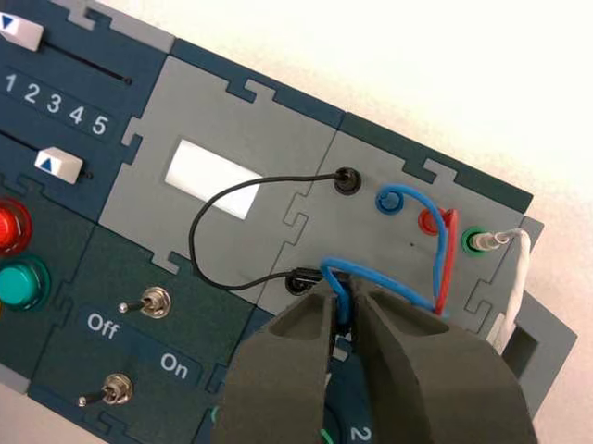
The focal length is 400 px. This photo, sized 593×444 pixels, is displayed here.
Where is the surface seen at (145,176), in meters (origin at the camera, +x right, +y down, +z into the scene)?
(-0.082, -0.025, 0.218)

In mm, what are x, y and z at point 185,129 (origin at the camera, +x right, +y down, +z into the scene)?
(-59, -49, 214)

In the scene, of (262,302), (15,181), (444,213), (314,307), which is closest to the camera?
(314,307)

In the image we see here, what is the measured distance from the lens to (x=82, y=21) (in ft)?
0.735

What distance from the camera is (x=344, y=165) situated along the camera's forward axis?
19.8 centimetres

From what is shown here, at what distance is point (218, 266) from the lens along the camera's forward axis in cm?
21.1

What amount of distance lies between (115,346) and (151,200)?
0.083 metres

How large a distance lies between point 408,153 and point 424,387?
0.141m

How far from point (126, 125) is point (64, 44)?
0.196 feet

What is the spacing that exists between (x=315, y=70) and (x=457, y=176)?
0.102 m

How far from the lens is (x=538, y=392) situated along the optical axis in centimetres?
18.3

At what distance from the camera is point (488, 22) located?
8.40 inches

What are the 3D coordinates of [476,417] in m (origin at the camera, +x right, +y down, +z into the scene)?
(0.032, 0.035, 0.069)

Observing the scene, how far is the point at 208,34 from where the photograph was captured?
0.238 m

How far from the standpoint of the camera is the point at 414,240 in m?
0.192

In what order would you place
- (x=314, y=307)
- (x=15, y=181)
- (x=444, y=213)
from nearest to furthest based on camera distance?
(x=314, y=307) < (x=444, y=213) < (x=15, y=181)

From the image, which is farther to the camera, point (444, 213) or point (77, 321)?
point (77, 321)

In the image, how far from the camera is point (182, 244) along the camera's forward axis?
215 mm

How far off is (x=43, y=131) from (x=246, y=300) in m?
0.150

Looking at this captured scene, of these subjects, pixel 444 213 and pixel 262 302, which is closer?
pixel 444 213

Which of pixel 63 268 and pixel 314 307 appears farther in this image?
pixel 63 268

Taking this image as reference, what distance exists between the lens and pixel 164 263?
217mm

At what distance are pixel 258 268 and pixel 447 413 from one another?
0.146 m
